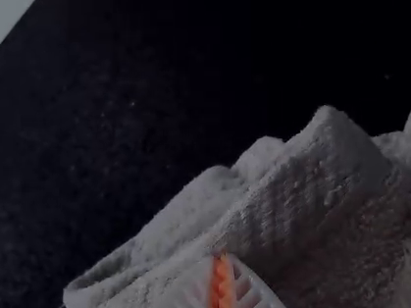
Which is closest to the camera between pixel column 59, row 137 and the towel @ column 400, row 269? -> the towel @ column 400, row 269
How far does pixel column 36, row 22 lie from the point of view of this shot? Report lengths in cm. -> 38.6 centimetres
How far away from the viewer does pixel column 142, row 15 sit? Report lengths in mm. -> 292 millimetres
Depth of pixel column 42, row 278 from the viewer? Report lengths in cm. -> 23.9 centimetres
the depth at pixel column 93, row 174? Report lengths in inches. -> 9.8 inches
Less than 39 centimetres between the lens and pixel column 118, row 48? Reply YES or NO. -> YES
